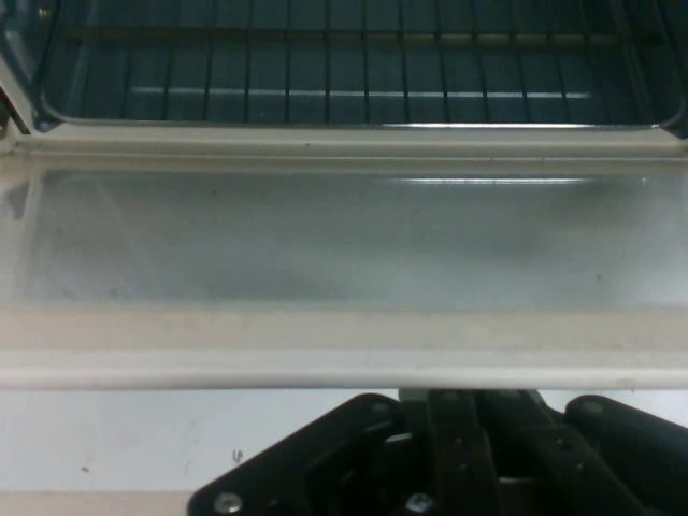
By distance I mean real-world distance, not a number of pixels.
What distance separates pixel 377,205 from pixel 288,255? Just about 6.4 centimeters.
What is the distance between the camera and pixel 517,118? About 40.9 centimeters from the camera.
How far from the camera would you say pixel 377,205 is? 40.0 centimeters or so.
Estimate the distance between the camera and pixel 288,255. Estimated at 38.4 centimeters.
